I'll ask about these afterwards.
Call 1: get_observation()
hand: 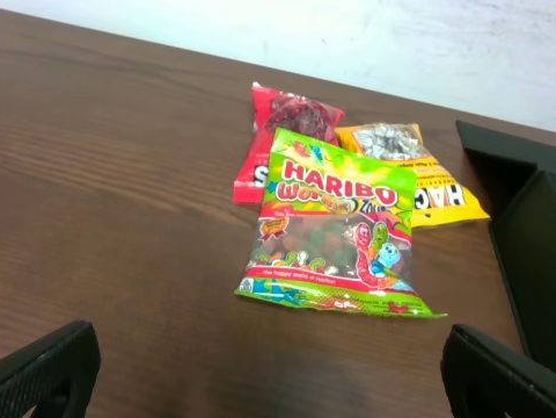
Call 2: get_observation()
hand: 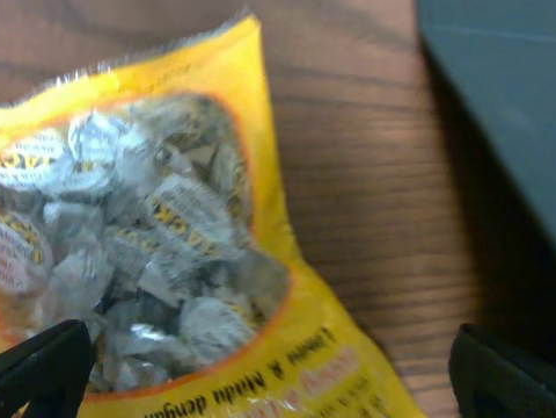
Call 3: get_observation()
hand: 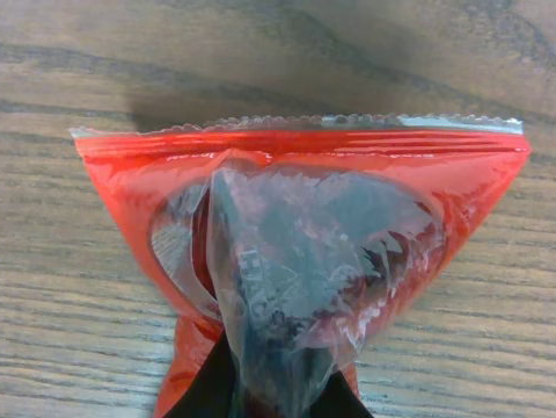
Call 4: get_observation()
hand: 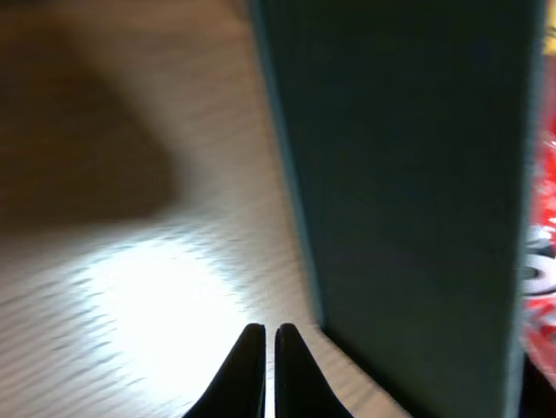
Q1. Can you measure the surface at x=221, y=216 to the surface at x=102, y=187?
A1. 38 mm

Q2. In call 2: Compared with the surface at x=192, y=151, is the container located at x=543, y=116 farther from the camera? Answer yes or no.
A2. yes

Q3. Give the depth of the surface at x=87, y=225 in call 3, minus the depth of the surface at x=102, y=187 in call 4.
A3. 32 mm

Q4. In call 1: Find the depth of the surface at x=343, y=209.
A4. 323 mm

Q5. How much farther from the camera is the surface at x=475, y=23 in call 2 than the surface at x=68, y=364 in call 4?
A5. 60 mm

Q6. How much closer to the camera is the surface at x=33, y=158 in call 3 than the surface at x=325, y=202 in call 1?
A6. 189 mm

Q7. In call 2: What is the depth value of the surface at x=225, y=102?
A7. 108 mm

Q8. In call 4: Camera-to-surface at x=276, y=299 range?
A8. 148 mm

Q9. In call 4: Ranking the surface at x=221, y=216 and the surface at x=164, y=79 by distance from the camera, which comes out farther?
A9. the surface at x=221, y=216

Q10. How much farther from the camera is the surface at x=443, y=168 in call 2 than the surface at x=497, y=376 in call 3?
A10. 24 mm

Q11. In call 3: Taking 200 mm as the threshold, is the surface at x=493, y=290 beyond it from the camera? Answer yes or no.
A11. no

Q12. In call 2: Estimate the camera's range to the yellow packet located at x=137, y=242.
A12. 97 mm

